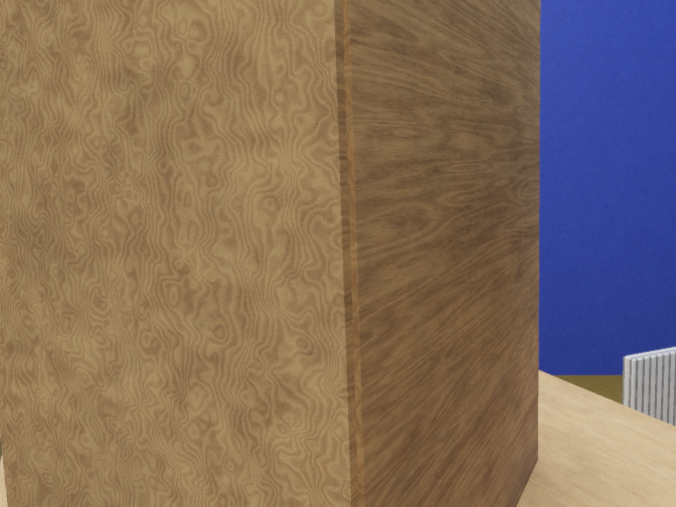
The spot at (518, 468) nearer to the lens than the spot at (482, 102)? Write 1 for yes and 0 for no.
0
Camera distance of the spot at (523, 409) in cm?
Roughly 65.8 centimeters from the viewpoint.
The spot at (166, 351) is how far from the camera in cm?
Depth: 35.4 centimeters.
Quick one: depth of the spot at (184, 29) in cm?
Around 32.1 centimeters.
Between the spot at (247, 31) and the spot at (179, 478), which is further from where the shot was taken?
The spot at (179, 478) is further.
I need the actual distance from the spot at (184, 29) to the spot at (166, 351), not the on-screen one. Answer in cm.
About 16.8 centimeters, straight-line.
